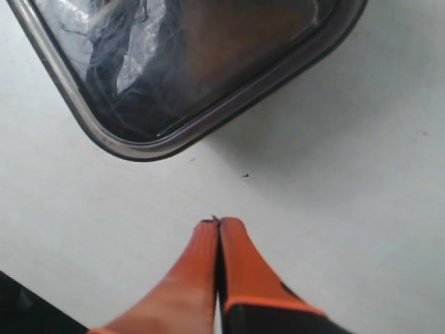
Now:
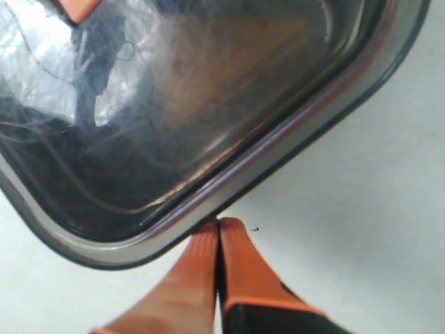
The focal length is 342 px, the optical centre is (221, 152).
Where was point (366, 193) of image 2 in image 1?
[329, 147]
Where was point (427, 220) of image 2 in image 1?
[371, 170]
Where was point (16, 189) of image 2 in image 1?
[74, 100]
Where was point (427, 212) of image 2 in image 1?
[371, 164]
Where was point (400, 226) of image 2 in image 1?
[351, 174]
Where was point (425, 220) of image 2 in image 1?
[370, 170]
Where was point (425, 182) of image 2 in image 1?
[372, 141]
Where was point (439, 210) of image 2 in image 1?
[380, 163]
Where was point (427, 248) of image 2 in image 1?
[369, 191]
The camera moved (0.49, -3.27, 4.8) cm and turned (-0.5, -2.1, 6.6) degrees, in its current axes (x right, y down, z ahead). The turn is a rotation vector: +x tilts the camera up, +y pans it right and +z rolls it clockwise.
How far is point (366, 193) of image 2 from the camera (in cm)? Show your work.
Same point in image 1: (329, 147)
Lens distortion: small
Without the rotation = (329, 147) rotated by (0.5, 2.1, -6.6) degrees = (341, 131)
Parallax in y = 131 - 193 = -62 px
Pixels from centre = 131 - 152 = -21 px
Depth = (focal length * move down - pixels from centre * move ahead) / parallax = (342 * (-3.27) - (-21) * 4.8) / (-62) = (-1118.34 - (-100.8)) / (-62) = -1017.54 / (-62) = 16.4 cm
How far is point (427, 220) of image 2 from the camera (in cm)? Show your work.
Same point in image 1: (371, 170)
Lens distortion: small
Without the rotation = (371, 170) rotated by (0.5, 2.1, -6.6) degrees = (387, 149)
Parallax in y = 149 - 220 = -71 px
Pixels from centre = 149 - 152 = -3 px
Depth = (focal length * move down - pixels from centre * move ahead) / parallax = (342 * (-3.27) - (-3) * 4.8) / (-71) = (-1118.34 - (-14.4)) / (-71) = -1103.94 / (-71) = 15.5 cm
